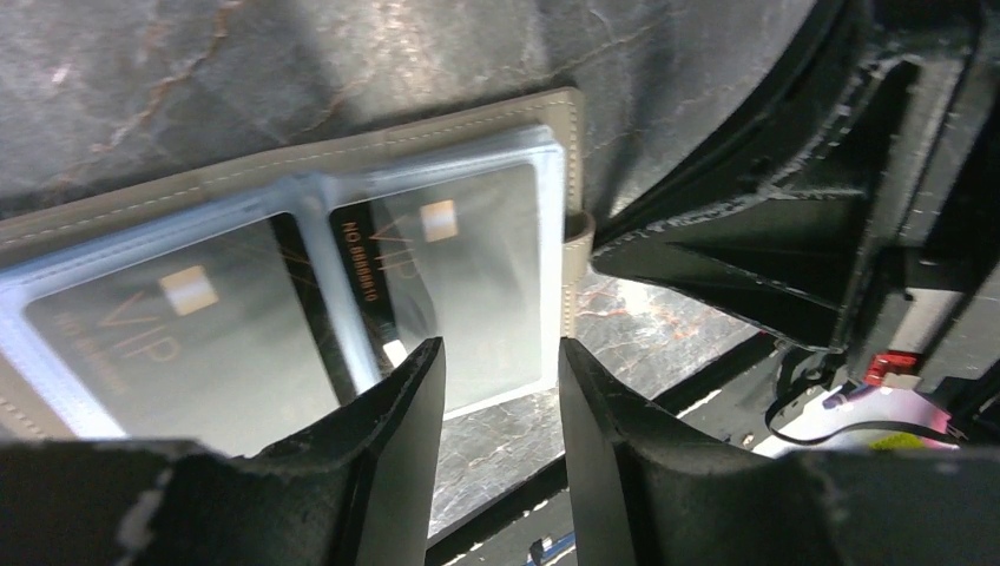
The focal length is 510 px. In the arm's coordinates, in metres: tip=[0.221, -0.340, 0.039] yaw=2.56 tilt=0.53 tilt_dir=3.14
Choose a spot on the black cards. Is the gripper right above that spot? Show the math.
Black cards: at (406, 276)
Where the gripper would land: (480, 319)
Error right in the picture ~ -0.021 m
Error up in the picture ~ 0.022 m
Picture right, in the arm's axes = (cos(yaw), sin(yaw)) = (cos(2.56), sin(2.56)) = (-0.836, 0.549)
Picture up, in the arm's axes = (-sin(yaw), cos(yaw)) = (-0.549, -0.836)
Move = error right * picture right + error up * picture up = -0.021 * (-0.836, 0.549) + 0.022 * (-0.549, -0.836) = (0.005, -0.030) m
Goal = tip + move = (0.221, -0.340) + (0.005, -0.030) = (0.226, -0.370) m
Distance to move = sqrt(0.005**2 + (-0.030)**2) = 0.030 m
Lined up (within 0.02 m)? 0.030 >= 0.02, so no
